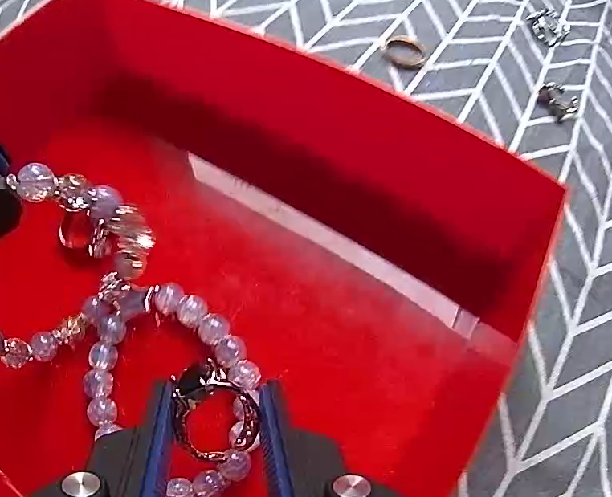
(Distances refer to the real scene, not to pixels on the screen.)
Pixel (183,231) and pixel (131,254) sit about 2 cm from each other.
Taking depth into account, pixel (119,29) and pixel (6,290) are 12 cm apart.
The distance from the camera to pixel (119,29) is 19 cm.
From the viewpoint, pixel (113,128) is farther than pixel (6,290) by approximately 4 cm.
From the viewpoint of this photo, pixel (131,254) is 17 cm away.
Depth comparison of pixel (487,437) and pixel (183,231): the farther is pixel (183,231).
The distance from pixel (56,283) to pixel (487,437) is 16 cm.
